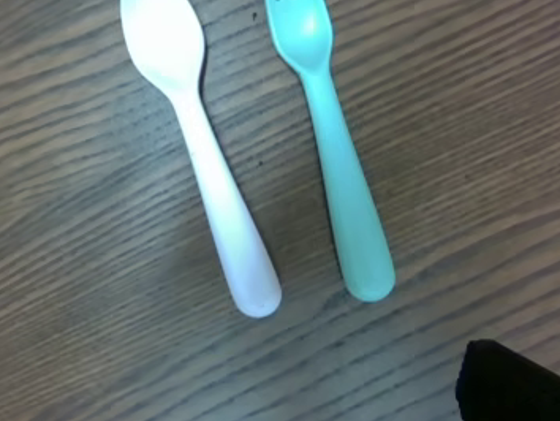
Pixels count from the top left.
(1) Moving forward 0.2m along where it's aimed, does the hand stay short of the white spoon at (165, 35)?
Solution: no
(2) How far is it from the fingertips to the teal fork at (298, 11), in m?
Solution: 0.166m
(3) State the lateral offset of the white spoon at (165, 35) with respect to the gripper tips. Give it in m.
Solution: left: 0.019m
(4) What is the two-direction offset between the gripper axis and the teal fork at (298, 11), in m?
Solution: right: 0.037m; up: 0.046m
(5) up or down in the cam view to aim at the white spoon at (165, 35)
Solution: up
